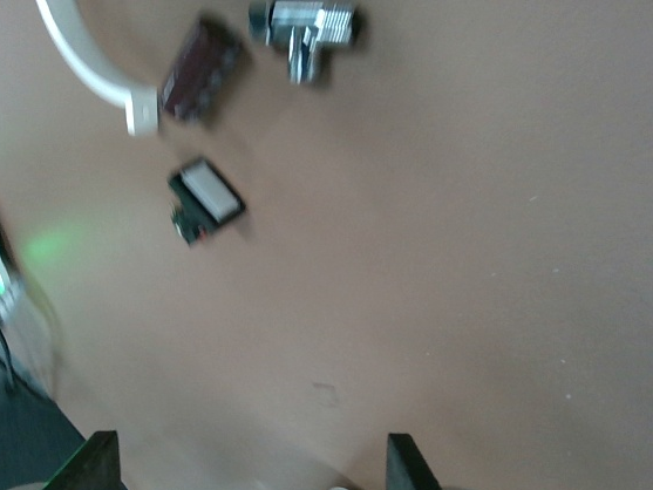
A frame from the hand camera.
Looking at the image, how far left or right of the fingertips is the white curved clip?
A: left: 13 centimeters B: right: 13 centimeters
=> A: left: 13 centimeters
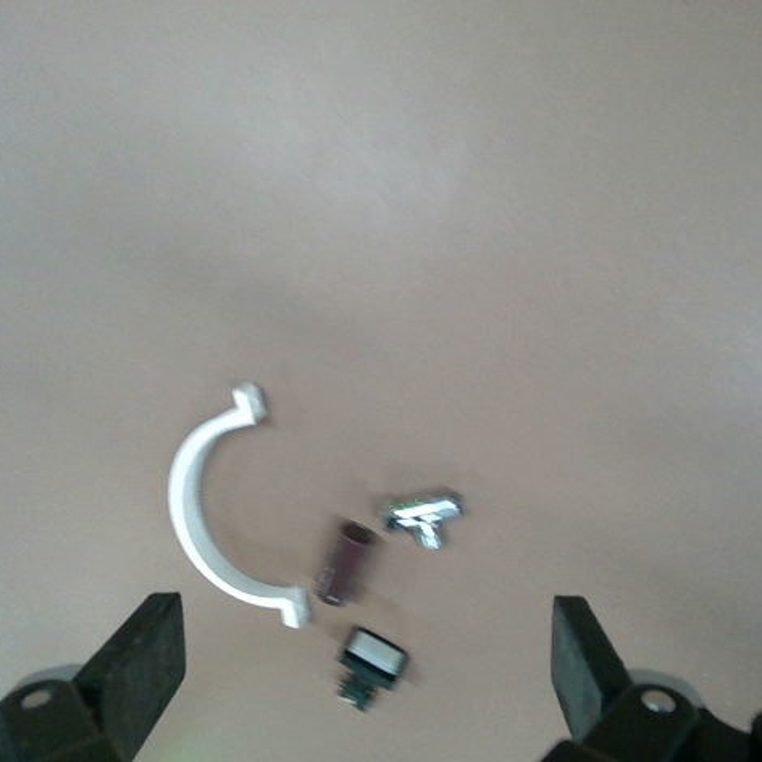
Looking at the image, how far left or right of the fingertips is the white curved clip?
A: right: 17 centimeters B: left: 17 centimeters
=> B: left: 17 centimeters
